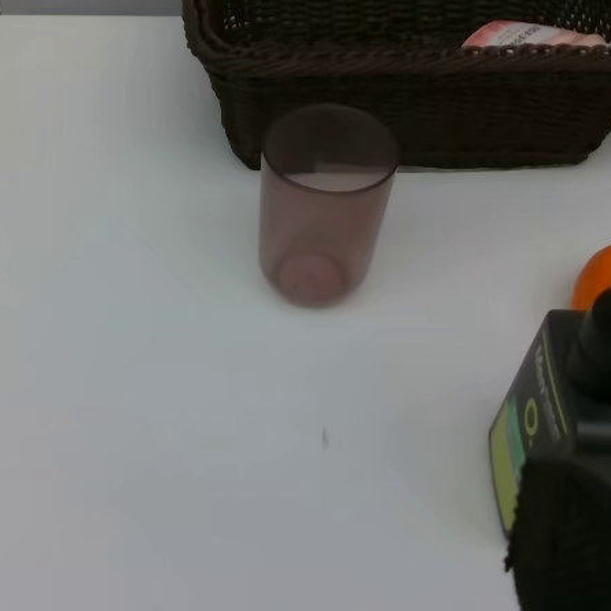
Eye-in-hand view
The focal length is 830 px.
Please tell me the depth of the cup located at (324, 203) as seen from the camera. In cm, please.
About 39.8 centimeters
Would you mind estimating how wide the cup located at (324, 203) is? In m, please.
About 0.063 meters
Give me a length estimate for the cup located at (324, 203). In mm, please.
About 110 millimeters
